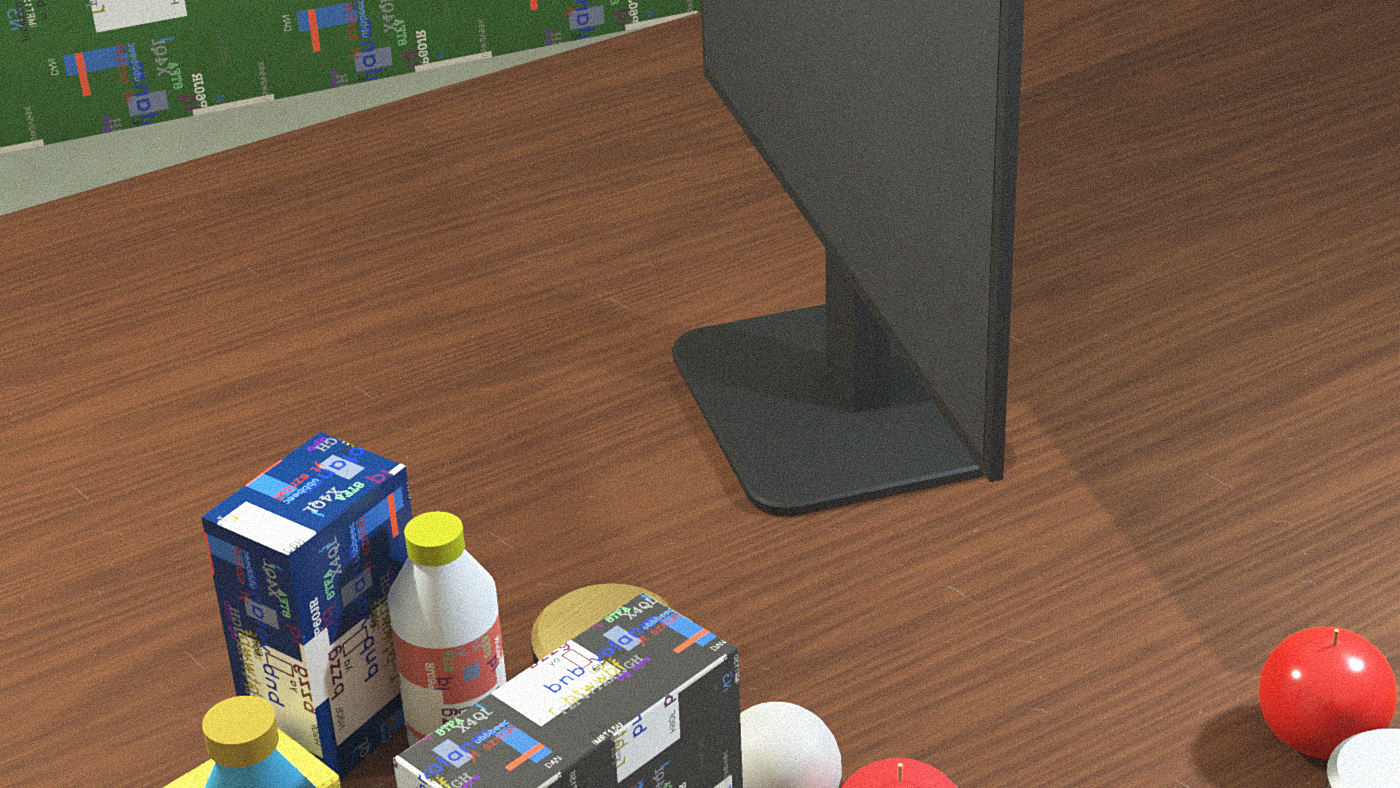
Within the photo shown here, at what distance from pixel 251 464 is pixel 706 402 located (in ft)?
0.981

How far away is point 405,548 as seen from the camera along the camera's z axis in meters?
1.218

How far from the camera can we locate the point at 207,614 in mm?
1355

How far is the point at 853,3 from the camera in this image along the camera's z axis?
1298 millimetres

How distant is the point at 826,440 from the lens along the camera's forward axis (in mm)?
1463

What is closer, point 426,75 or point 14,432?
point 14,432

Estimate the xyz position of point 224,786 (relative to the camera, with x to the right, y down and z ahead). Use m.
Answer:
(-0.199, 0.164, 0.956)

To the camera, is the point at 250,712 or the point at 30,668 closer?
the point at 250,712

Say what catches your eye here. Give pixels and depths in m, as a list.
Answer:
- box (316, 594): 1.165 m

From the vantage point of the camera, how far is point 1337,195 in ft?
5.660

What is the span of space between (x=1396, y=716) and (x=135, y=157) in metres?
2.467

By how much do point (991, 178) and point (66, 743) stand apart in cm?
59.4

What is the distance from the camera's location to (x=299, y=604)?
115.5 centimetres

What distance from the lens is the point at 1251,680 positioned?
1.271 metres

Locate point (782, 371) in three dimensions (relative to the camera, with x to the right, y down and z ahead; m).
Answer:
(0.055, -0.015, 1.533)

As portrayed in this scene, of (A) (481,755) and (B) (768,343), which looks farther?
(B) (768,343)

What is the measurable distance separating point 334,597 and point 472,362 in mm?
418

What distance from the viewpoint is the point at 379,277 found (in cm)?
167.7
